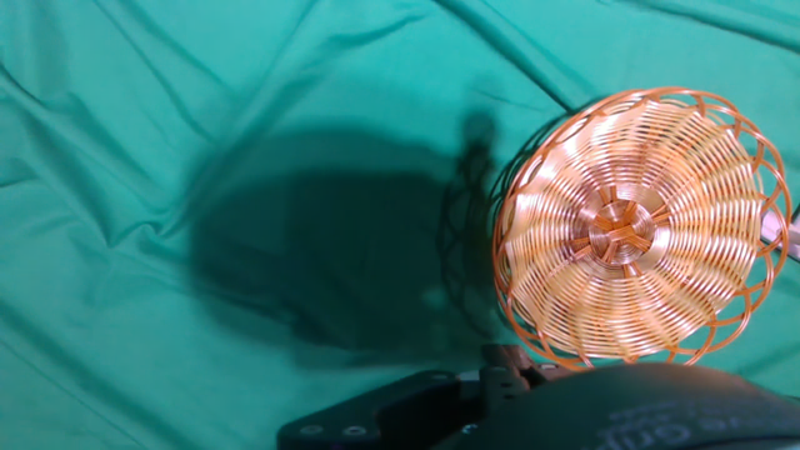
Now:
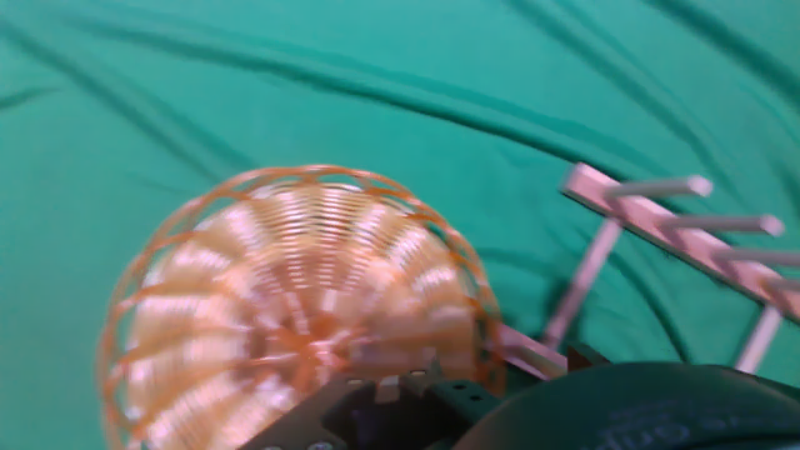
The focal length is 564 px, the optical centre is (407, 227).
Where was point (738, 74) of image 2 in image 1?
out of view
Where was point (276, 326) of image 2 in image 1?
[595, 214]
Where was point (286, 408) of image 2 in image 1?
[597, 274]
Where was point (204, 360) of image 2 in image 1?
[544, 240]
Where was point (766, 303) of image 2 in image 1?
out of view
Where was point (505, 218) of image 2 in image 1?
[777, 121]
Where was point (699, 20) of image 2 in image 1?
out of view
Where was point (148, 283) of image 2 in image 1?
[520, 184]
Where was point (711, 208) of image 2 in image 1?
out of view
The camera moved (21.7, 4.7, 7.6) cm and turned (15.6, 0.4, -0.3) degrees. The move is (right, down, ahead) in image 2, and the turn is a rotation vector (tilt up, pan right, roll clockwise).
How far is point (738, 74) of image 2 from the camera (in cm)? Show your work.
In image 1: out of view, so can't triangulate
Estimated depth ≈ 38.4 cm
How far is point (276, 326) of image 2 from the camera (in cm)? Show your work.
In image 1: (595, 214)
Lens distortion: small
Corrected for the turn = (595, 214) rotated by (-15.6, -0.4, 0.3) degrees = (596, 371)
Disparity in x = 596 - 276 = 320 px
Pixels from centre = 596 - 407 = 189 px
Depth = (focal length · move right - pixels from centre · move ahead) / disparity = (564 · 21.7 - 189 · 7.6) / 320 = (12238.8 - 1436.4) / 320 = 10802.4 / 320 = 33.8 cm
